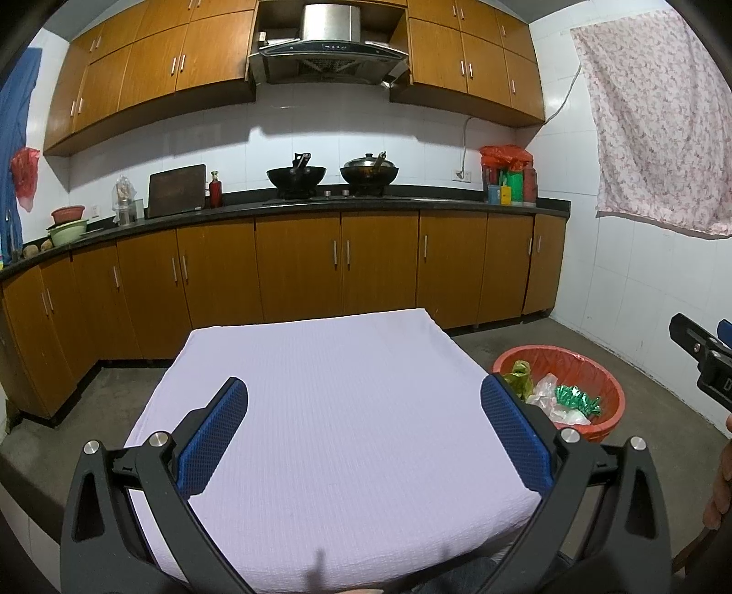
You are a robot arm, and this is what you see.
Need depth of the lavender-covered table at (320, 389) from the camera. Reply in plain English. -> The lavender-covered table at (320, 389) is at a depth of 41.9 centimeters.
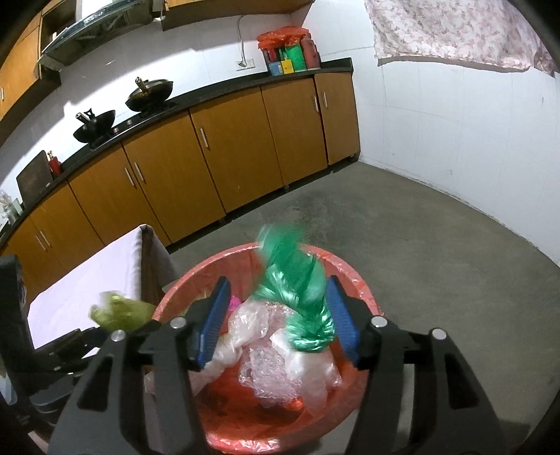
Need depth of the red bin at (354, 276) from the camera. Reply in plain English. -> The red bin at (354, 276) is at a depth of 23.5 centimeters.
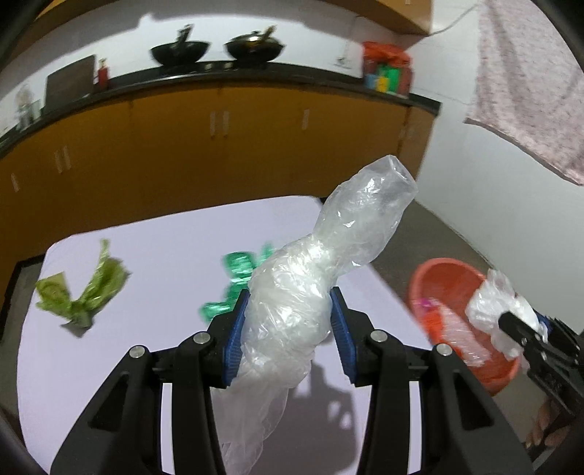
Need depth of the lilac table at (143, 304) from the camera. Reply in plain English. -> The lilac table at (143, 304) is at a depth of 22.7 centimeters.
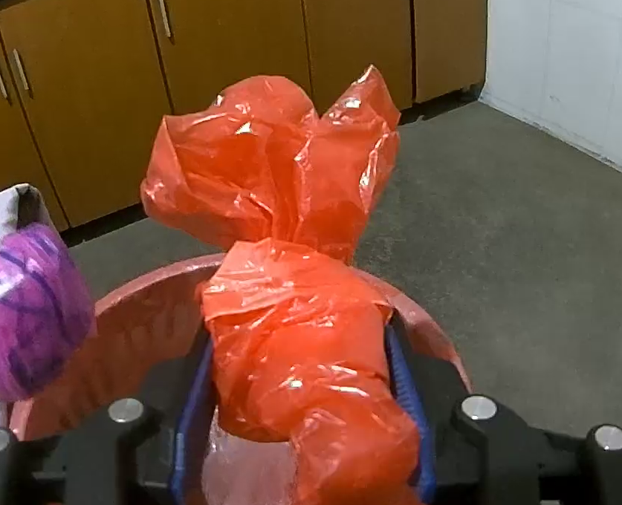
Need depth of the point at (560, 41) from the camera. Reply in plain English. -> The point at (560, 41) is at a depth of 118.2 centimeters.
